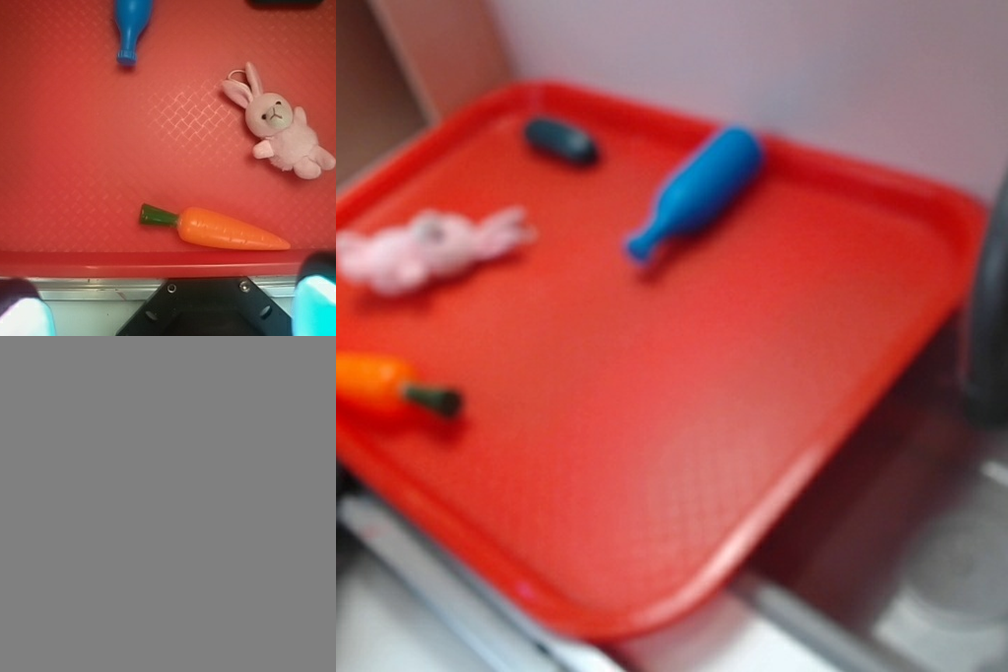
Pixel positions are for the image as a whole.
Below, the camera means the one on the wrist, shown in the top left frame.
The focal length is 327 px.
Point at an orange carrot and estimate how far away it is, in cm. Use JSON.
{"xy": [217, 227], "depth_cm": 27.0}
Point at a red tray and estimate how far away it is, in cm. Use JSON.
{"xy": [171, 127], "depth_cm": 29.5}
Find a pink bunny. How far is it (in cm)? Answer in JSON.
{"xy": [279, 122], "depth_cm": 27.2}
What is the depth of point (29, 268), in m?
0.275
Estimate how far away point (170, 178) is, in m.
0.292
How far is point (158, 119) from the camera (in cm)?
29.6
